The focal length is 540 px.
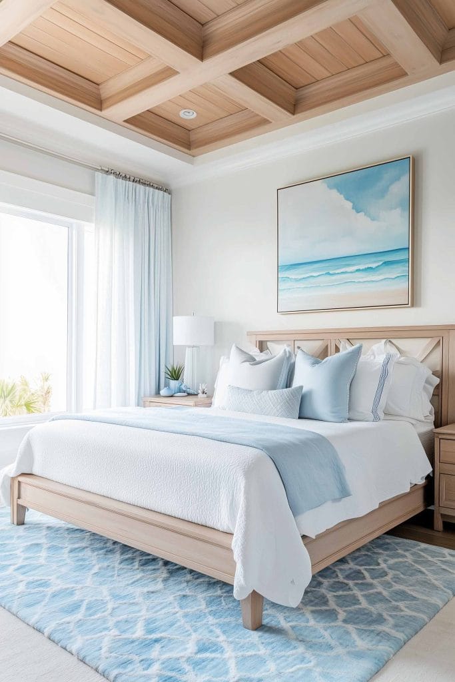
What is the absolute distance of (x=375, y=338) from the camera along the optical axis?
12.9 feet

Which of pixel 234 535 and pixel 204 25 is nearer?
pixel 234 535

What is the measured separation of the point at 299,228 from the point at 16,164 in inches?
88.9

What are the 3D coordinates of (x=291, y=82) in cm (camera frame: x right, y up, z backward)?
(45, 184, -384)

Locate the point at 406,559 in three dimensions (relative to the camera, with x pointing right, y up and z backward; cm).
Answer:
(91, -111, -275)

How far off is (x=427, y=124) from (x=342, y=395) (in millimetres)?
2023

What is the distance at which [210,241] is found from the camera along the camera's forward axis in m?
5.09

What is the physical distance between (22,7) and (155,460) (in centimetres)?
245

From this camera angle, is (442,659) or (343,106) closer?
(442,659)

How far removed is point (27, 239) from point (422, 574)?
3729mm

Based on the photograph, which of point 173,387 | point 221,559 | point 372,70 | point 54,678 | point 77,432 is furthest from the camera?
point 173,387

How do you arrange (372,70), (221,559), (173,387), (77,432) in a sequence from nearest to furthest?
(221,559), (77,432), (372,70), (173,387)

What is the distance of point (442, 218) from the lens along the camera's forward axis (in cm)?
366

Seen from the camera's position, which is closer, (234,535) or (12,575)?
(234,535)

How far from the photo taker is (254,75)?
3631 mm

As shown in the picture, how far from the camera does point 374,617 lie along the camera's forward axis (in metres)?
2.15

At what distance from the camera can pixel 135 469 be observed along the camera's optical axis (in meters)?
2.59

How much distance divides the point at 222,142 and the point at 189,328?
1.61m

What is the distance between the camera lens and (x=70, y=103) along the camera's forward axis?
3.88 meters

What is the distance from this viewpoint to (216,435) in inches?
100

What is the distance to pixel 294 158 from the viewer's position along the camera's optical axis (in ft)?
14.7

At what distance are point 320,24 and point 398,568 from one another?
2.86 meters

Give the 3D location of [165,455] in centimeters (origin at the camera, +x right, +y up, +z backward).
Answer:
(-28, -52, -247)
